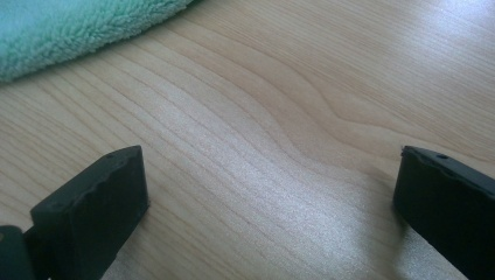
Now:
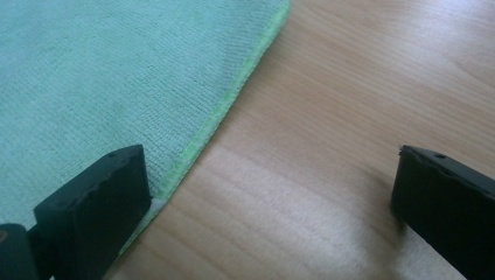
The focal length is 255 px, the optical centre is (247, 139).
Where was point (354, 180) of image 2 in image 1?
[290, 45]
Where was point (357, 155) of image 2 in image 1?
[296, 32]
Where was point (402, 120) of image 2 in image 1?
[336, 13]
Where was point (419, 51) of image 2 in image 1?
out of view
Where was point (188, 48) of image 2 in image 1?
out of view
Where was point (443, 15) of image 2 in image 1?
out of view
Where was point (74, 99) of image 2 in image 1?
out of view
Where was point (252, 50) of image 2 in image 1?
out of view
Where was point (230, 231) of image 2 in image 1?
[193, 69]
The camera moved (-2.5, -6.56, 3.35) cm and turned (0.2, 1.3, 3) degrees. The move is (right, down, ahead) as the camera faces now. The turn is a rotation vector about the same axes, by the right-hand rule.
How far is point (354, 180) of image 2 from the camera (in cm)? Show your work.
Same point in image 1: (290, 45)
Lens distortion: small
With the camera's turn undone = (290, 45) rotated by (-0.2, -1.3, -3) degrees = (279, 44)
Shift in y = 44 - 180 = -136 px
Pixels from centre = 44 - 139 = -95 px
Depth = (focal length * move down - pixels from centre * move ahead) / shift = (255 * (-6.56) - (-95) * 3.35) / (-136) = (-1672.8 - (-318.25)) / (-136) = -1354.55 / (-136) = 10.0 cm
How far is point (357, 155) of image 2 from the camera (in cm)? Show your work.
Same point in image 1: (296, 32)
Lens distortion: small
With the camera's turn undone = (296, 32) rotated by (-0.2, -1.3, -3) degrees = (284, 31)
Shift in y = 31 - 155 = -124 px
Pixels from centre = 31 - 139 = -108 px
Depth = (focal length * move down - pixels from centre * move ahead) / shift = (255 * (-6.56) - (-108) * 3.35) / (-124) = (-1672.8 - (-361.8)) / (-124) = -1311 / (-124) = 10.6 cm
